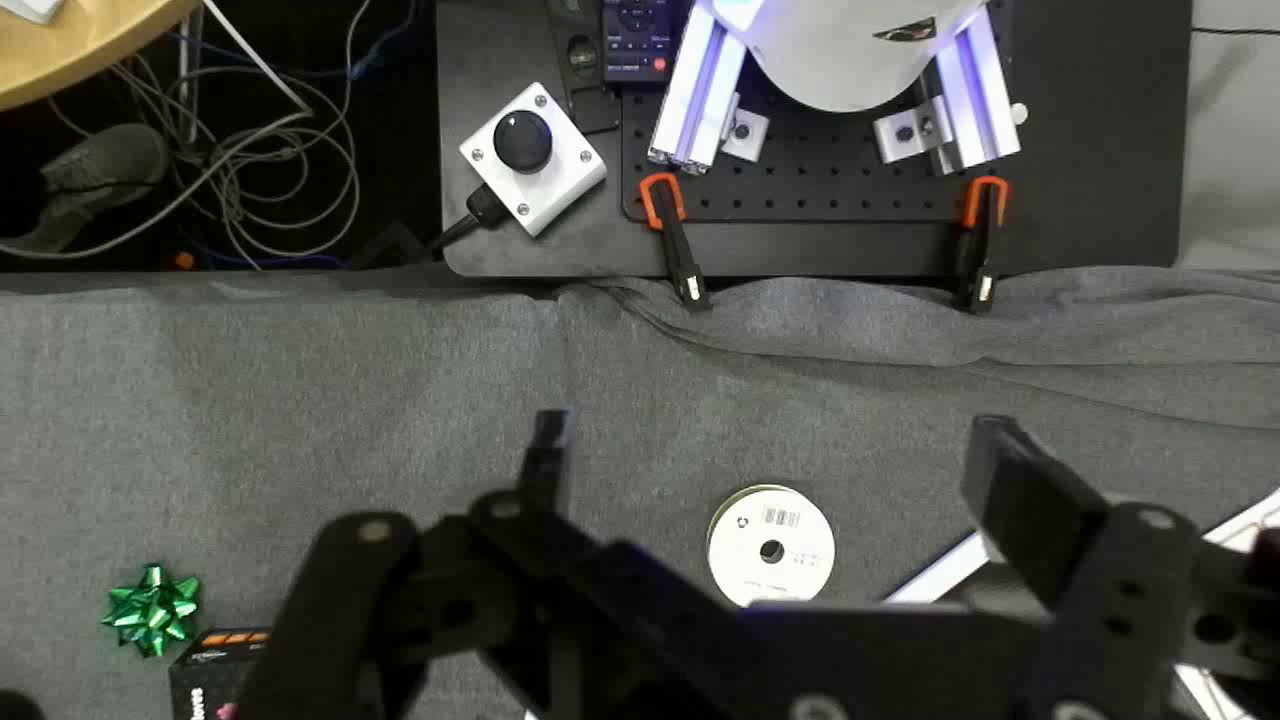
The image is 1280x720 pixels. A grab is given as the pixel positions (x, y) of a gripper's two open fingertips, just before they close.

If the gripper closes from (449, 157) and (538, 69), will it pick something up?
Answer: No

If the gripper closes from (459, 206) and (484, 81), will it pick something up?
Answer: No

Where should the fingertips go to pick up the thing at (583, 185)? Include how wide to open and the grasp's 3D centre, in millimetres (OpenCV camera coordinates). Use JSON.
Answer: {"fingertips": [[492, 199], [579, 110]], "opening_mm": 87, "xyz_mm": [-72, -145, 511]}

